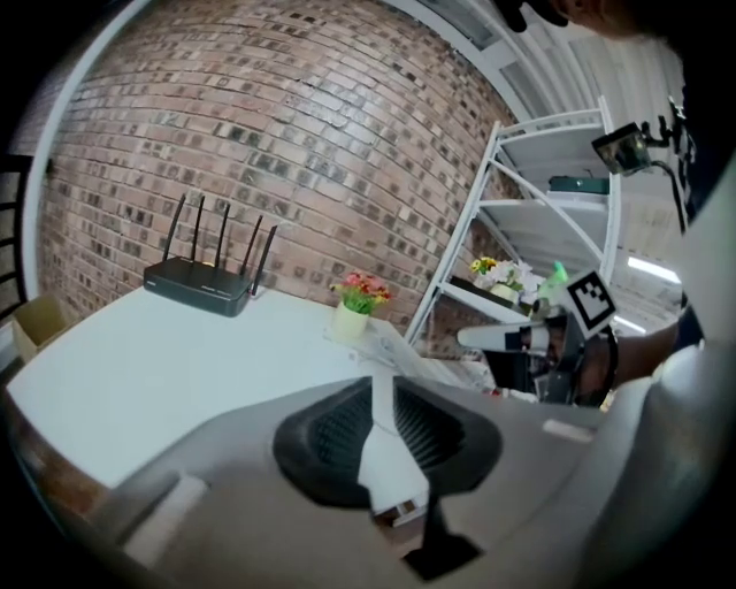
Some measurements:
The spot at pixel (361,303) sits 47.5 centimetres from the camera.
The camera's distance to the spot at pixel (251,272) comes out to 51.2 centimetres.
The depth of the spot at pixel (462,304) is 91.6 centimetres.
